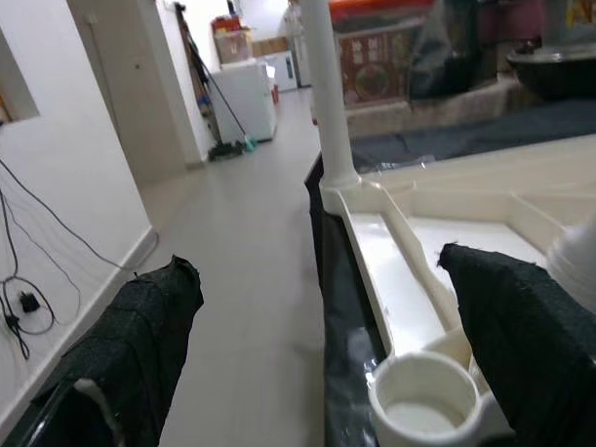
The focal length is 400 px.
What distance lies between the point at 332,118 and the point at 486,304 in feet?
1.271

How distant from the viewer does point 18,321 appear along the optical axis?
1.222 metres

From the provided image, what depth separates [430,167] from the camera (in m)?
0.491

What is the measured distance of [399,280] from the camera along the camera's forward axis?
346 millimetres

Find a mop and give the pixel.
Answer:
(249, 143)

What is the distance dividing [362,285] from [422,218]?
12.9 centimetres

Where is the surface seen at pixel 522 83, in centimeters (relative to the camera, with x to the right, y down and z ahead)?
(52.2, -32.5, 91.7)

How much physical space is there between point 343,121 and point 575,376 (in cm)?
42.3

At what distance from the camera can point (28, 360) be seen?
1.247 m

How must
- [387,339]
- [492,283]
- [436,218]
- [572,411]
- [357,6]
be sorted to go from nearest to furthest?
[572,411], [492,283], [387,339], [436,218], [357,6]

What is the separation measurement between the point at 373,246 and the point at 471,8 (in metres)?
0.926

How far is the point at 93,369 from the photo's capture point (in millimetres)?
61

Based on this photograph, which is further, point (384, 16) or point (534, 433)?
point (384, 16)

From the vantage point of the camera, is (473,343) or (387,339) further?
(387,339)

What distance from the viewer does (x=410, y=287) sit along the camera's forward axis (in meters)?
0.335

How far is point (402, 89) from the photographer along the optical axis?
1.096 meters

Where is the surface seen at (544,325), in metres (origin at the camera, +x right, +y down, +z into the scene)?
(0.043, 0.018, 0.068)

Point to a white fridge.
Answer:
(242,100)

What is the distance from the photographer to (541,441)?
7.0 cm
